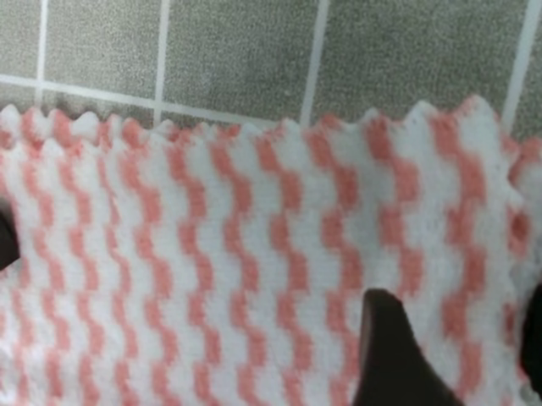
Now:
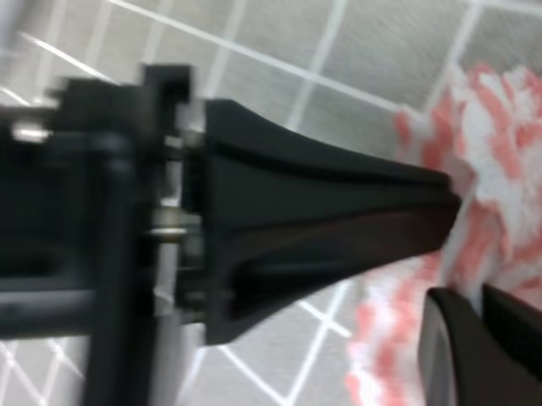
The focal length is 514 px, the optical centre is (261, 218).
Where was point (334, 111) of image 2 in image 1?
out of view
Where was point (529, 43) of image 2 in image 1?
out of view
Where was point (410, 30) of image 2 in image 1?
out of view
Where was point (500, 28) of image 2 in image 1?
out of view
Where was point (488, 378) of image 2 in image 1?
out of view
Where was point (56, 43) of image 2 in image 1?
out of view
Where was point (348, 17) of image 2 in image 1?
out of view
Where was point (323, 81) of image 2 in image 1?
out of view
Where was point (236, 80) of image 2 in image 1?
out of view
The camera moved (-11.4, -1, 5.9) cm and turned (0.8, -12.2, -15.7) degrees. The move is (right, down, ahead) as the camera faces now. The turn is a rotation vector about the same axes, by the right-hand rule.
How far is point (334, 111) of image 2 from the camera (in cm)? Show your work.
In image 1: out of view, so can't triangulate
Estimated depth ≈ 18.1 cm
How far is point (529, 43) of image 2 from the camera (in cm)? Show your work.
In image 1: out of view, so can't triangulate
Estimated depth ≈ 14.0 cm
